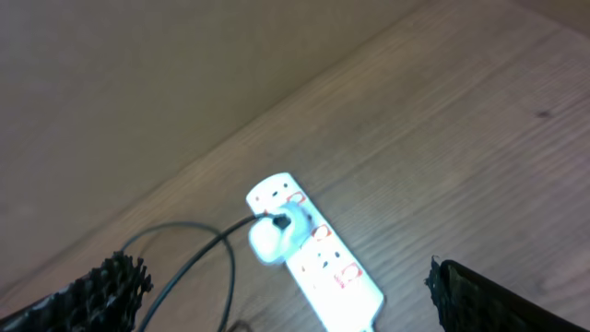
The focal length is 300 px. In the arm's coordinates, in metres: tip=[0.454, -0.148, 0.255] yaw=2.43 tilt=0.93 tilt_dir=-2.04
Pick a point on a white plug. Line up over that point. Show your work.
White plug: pixel (279, 233)
Going straight down, the gripper lands at: (368, 301)
Error right in the picture ≈ -0.084 m
Error up in the picture ≈ 0.066 m
Picture right, in the arm's axes = (cos(yaw), sin(yaw)) = (cos(2.43), sin(2.43)) = (-0.757, 0.653)
Picture up, in the arm's axes = (-sin(yaw), cos(yaw)) = (-0.653, -0.757)
Move = error right × picture right + error up × picture up = -0.084 × (-0.757, 0.653) + 0.066 × (-0.653, -0.757) = (0.020, -0.105) m
Goal = tip + move = (0.454, -0.148) + (0.020, -0.105) = (0.474, -0.253) m
Distance to move = √(0.020² + (-0.105)²) = 0.107 m
Lined up to begin with (within 0.02 m)? 0.107 ≥ 0.02, so no
